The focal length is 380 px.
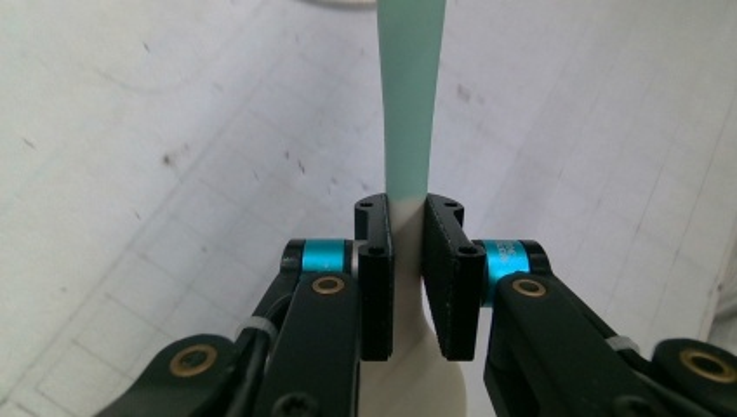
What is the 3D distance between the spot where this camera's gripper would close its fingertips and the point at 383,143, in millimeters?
81

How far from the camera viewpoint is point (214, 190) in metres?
0.17

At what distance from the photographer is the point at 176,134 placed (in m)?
0.17

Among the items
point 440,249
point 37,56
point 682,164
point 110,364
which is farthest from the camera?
point 682,164

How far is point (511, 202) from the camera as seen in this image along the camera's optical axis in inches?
7.32

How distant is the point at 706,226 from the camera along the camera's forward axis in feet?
0.65

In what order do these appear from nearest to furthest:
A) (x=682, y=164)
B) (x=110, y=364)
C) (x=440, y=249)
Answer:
(x=440, y=249)
(x=110, y=364)
(x=682, y=164)

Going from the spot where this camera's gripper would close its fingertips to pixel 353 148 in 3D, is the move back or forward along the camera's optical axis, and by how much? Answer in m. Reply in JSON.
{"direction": "forward", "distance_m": 0.068}

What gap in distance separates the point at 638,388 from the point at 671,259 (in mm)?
188

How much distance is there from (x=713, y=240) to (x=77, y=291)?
0.993 ft

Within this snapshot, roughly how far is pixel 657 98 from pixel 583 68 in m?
0.05

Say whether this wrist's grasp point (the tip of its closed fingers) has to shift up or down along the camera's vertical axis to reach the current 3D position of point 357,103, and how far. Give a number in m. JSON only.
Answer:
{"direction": "up", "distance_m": 0.060}

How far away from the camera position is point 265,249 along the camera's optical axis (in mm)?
165

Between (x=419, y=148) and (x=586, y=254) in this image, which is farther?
(x=586, y=254)

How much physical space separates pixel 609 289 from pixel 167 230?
0.678ft

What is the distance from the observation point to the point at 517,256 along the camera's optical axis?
0.08m

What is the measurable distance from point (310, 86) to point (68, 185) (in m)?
0.11

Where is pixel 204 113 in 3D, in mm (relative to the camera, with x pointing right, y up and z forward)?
(-77, 44, 175)

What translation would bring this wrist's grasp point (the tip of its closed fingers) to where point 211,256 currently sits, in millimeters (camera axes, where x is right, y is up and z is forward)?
(-77, -13, 48)

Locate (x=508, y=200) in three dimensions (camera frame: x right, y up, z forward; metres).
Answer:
(0.069, 0.004, 0.186)

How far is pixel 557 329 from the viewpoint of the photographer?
58 mm

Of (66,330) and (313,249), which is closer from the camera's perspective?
(313,249)

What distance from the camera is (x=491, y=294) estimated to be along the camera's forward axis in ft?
0.25

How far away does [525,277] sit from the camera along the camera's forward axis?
0.07m

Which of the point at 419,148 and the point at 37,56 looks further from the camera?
the point at 37,56

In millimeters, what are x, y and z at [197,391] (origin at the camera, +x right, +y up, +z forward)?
(-23, -24, 49)
